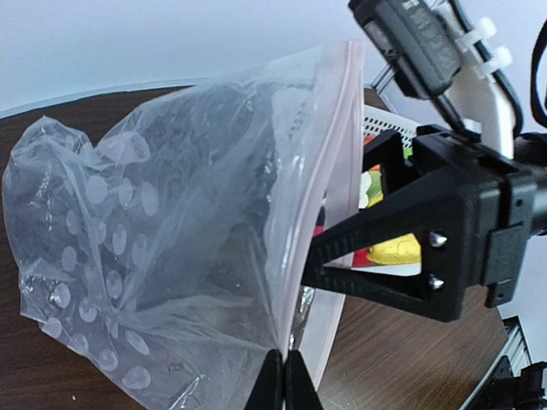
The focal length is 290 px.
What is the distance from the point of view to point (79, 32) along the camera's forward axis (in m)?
0.289

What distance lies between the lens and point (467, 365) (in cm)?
40.0

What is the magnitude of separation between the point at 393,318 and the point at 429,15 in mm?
401

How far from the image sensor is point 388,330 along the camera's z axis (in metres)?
0.376

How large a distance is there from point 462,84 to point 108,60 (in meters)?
0.474

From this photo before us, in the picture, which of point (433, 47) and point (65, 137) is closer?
point (433, 47)

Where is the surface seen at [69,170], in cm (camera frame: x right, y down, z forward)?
(-26.4, -5.4, 29.1)

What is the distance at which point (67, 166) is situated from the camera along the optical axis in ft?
0.960

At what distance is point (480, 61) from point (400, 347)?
0.395m

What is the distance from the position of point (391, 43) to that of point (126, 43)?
1.396 feet

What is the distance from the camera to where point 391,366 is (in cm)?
35.2

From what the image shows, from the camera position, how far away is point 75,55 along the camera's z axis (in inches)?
12.40

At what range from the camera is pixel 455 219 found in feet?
0.282

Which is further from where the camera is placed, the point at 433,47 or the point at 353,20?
the point at 353,20

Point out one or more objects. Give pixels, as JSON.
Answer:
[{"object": "pinkish zipper strip", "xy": [333, 154]}, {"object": "bag", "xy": [170, 239]}]

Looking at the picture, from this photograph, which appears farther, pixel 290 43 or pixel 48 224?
pixel 290 43

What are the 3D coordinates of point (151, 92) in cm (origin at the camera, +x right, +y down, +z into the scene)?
(-21.4, -20.0, 41.5)

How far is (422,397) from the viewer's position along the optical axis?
343 mm
